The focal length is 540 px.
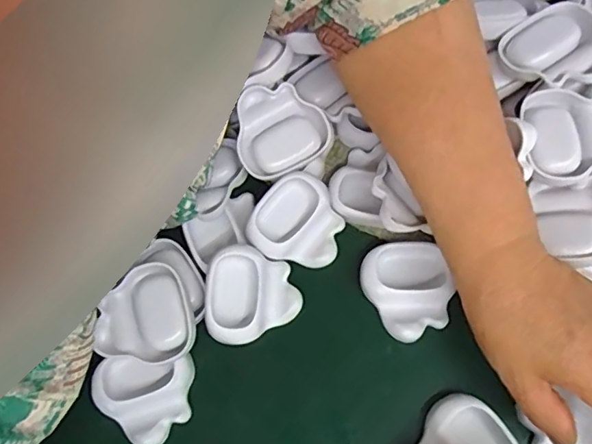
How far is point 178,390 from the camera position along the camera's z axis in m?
0.34

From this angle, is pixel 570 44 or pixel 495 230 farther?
pixel 570 44

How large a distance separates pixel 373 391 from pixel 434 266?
91mm

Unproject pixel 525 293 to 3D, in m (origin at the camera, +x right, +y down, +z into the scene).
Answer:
(0.121, 0.038, 0.285)

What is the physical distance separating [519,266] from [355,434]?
14.3 centimetres

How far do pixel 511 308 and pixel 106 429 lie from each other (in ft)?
0.83

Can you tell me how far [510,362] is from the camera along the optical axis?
293 mm

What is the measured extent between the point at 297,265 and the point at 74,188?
178 mm

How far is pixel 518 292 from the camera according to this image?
0.29m

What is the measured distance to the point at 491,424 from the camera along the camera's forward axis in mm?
317

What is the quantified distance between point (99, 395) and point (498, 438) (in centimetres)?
24.3

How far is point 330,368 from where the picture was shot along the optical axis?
351mm

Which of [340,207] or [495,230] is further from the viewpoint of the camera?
[340,207]

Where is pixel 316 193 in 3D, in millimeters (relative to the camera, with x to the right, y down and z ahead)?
(14, -19, 361)

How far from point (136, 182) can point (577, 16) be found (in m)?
0.31

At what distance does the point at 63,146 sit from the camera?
219mm

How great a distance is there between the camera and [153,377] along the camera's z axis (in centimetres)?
35.1

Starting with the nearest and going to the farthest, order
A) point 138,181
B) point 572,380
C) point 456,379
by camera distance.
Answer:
point 138,181 → point 572,380 → point 456,379

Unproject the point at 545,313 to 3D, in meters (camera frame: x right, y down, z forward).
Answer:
(0.129, 0.047, 0.279)

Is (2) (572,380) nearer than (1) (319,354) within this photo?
Yes

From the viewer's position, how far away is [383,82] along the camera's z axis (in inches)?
12.68

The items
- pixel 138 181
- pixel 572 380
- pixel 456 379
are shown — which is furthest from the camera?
pixel 456 379

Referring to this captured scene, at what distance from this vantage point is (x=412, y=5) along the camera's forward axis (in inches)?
12.30
